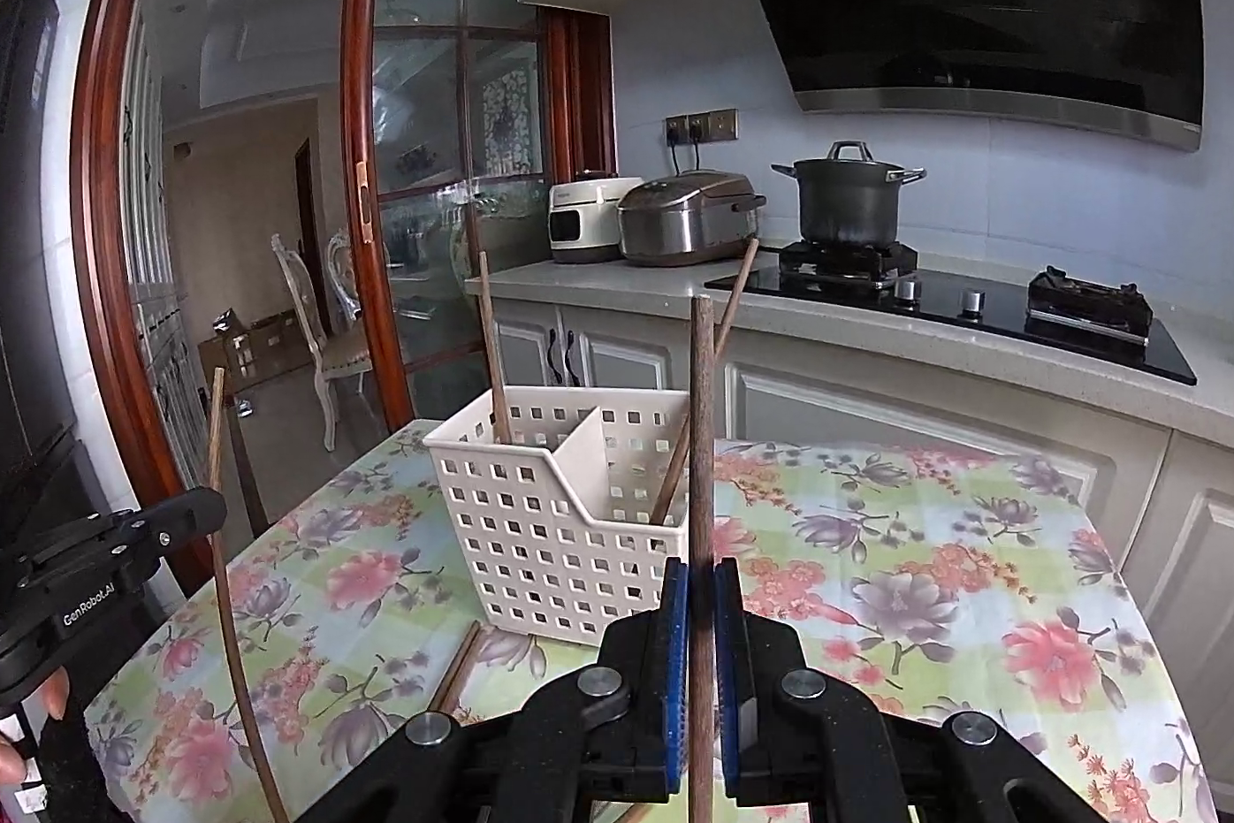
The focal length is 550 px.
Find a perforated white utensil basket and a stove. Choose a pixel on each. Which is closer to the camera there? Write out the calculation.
Perforated white utensil basket: pixel (565, 552), depth ~ 29.1 cm
Stove: pixel (1110, 323), depth ~ 65.1 cm
Comparison: 29.1 < 65.1
Answer: perforated white utensil basket
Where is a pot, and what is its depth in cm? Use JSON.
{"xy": [845, 196], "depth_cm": 86.5}
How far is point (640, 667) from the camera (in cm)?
8.6
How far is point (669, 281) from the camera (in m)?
1.034
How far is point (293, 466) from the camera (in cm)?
222.2
